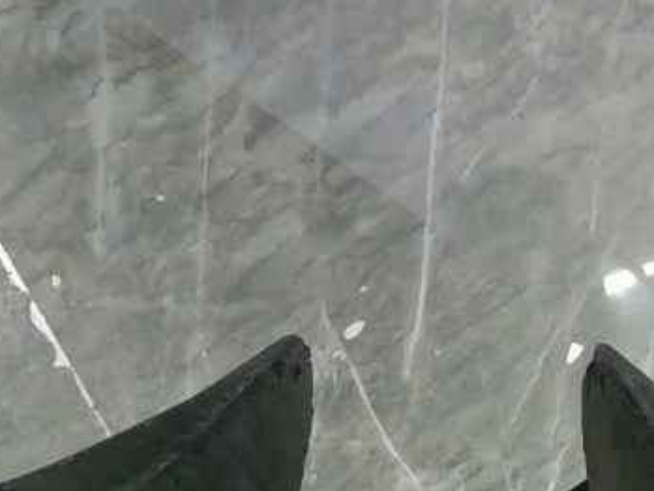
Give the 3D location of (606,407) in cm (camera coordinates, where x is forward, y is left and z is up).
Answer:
(11.3, -4.1, -2.4)

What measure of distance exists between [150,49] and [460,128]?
10.3 cm

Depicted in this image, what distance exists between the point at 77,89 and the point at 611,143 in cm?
19.1

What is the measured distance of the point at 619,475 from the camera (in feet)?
0.338

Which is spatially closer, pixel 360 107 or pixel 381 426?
pixel 360 107

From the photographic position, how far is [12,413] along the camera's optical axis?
25.3 cm

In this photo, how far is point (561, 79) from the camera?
0.286 metres

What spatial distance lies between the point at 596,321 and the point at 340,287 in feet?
0.406

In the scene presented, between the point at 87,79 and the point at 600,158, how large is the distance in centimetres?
18.5

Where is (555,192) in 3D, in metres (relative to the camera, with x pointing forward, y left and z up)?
(0.302, -0.088, 0.021)

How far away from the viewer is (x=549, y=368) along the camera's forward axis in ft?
1.087

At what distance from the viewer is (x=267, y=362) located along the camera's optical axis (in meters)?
0.132

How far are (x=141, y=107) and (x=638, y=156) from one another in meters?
0.191

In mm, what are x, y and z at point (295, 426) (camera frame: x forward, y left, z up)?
(137, 5, -30)

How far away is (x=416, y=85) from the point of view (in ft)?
0.873

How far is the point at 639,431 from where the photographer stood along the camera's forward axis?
0.306ft

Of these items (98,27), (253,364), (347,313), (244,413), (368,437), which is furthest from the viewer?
(368,437)

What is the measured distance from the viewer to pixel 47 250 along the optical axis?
0.241m

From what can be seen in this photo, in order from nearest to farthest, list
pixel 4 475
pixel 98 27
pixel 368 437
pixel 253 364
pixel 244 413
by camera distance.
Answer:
pixel 244 413 → pixel 253 364 → pixel 98 27 → pixel 4 475 → pixel 368 437

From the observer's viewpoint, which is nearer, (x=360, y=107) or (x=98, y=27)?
(x=98, y=27)

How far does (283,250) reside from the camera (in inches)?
10.55

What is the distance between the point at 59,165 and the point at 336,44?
0.086m

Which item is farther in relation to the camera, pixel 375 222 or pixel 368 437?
pixel 368 437
